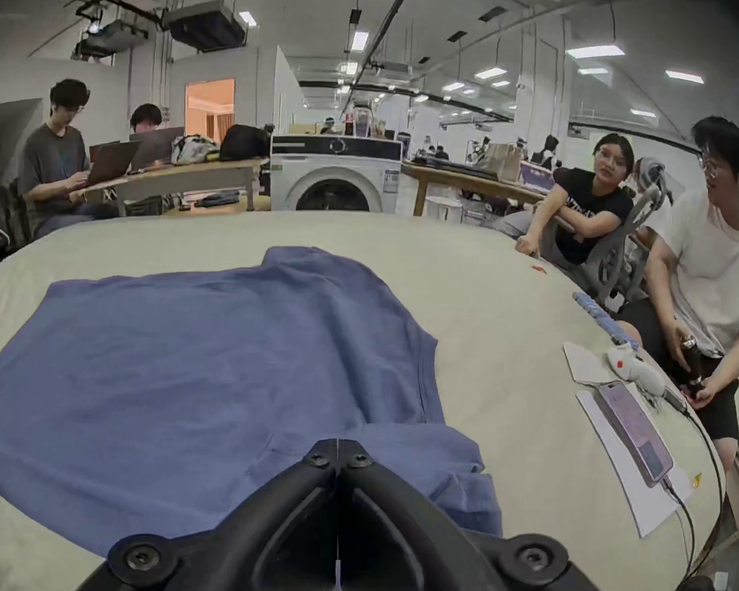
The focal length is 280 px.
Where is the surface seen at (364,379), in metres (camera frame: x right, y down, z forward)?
(-0.004, 0.082, 0.268)

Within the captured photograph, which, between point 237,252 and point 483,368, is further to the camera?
point 237,252

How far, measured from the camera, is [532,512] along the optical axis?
163mm

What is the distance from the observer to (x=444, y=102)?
6630mm

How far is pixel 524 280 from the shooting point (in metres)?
0.611

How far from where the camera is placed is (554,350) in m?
0.372

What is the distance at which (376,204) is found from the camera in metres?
1.294

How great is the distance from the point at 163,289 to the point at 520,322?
1.905ft

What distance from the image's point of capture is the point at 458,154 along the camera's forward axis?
688.2 centimetres

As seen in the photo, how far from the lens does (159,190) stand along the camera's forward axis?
1.053 meters

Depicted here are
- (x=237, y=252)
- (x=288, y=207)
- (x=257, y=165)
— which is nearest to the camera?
(x=237, y=252)

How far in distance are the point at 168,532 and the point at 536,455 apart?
0.316m

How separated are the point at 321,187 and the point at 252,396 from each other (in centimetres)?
115.3

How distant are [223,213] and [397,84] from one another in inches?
322.09

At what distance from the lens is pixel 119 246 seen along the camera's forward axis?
555 millimetres

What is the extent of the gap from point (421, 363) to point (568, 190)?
1.164m

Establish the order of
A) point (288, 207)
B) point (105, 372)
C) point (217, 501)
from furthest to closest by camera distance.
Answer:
point (288, 207) → point (105, 372) → point (217, 501)

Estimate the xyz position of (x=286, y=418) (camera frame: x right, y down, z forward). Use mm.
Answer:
(-71, 108, 223)

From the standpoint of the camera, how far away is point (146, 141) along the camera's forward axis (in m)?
1.015

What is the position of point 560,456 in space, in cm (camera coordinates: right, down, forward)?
(19.8, 15.3, 21.2)

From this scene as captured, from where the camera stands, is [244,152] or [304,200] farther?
[304,200]

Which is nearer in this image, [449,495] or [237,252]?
[449,495]

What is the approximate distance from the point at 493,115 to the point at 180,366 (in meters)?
8.640
